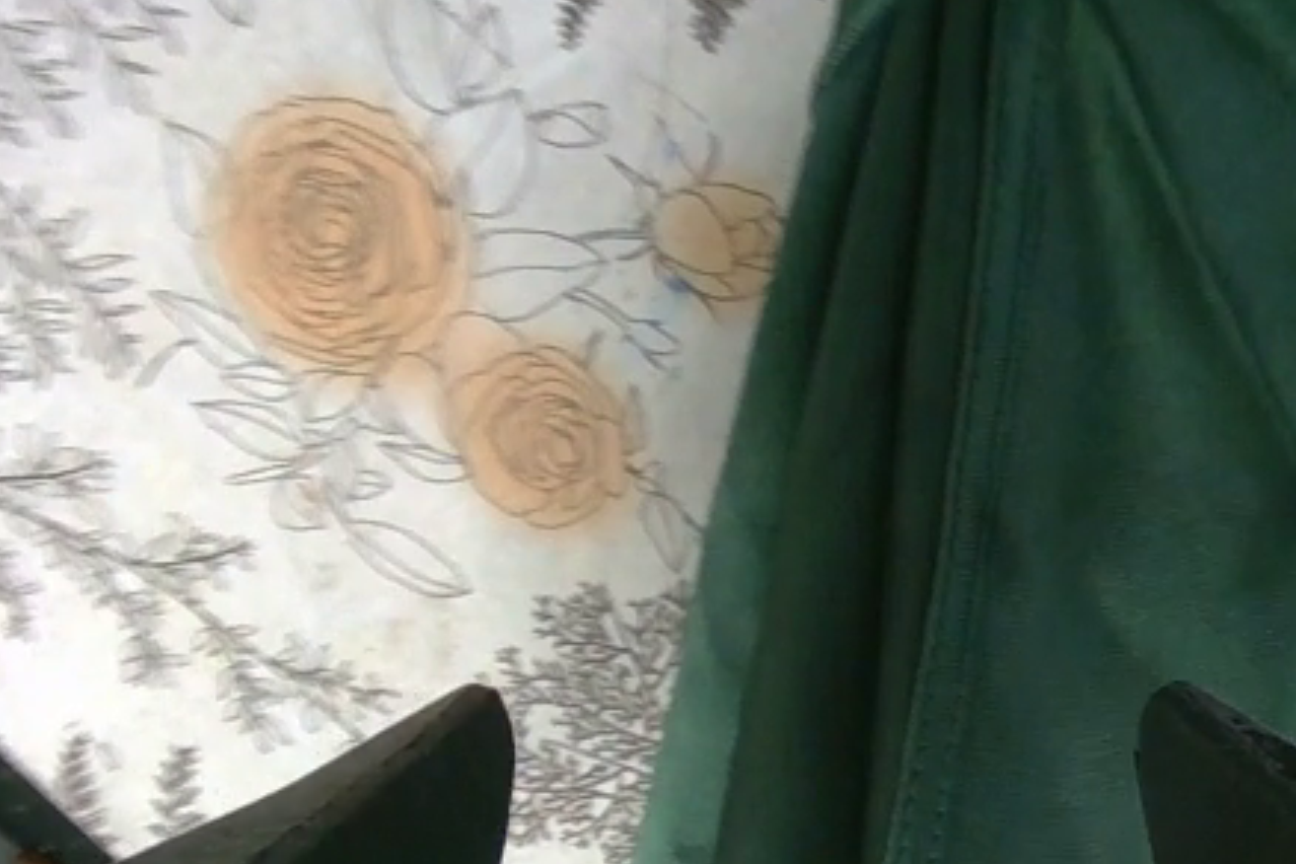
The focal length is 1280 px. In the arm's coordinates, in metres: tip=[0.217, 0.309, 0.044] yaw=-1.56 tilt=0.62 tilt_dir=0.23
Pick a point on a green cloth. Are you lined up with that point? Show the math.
Green cloth: at (1196, 81)
Where the gripper would land if it went straight down: (855, 634)
Gap right in the picture ≈ 0.042 m
Gap up in the picture ≈ 0.071 m
Picture right, in the arm's axes = (cos(yaw), sin(yaw)) = (cos(-1.56), sin(-1.56)) = (0.011, -1.000)
Picture up, in the arm's axes = (-sin(yaw), cos(yaw)) = (1.000, 0.011)
Move = gap right · picture right + gap up · picture up = 0.042 · (0.011, -1.000) + 0.071 · (1.000, 0.011) = (0.071, -0.041) m
Target = tip + move = (0.217, 0.309) + (0.071, -0.041) = (0.288, 0.268) m
Length of the move = √(0.071² + (-0.041)²) = 0.082 m
Lined up (within 0.02 m)? 0.082 ≥ 0.02, so no
